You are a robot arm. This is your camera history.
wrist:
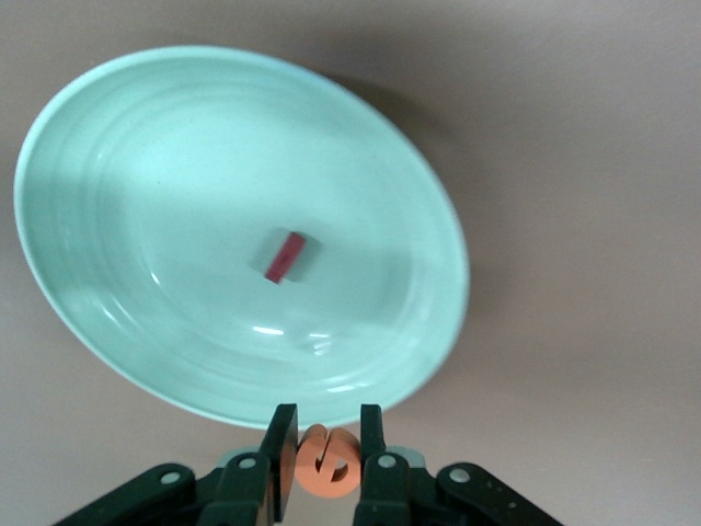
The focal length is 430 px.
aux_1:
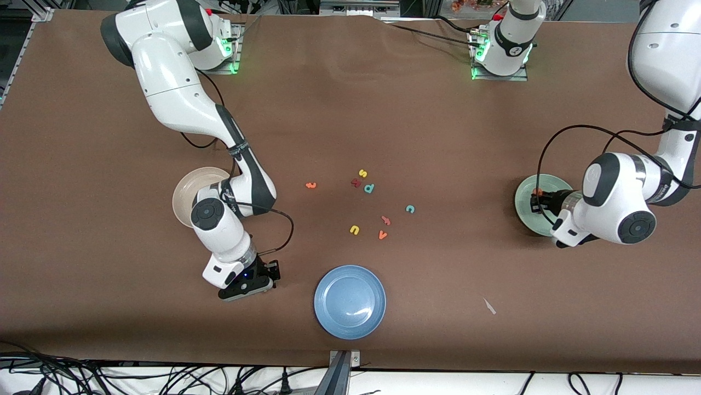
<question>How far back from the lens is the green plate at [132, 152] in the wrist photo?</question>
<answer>0.178 m</answer>
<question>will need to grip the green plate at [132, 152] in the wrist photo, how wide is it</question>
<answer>0.190 m</answer>
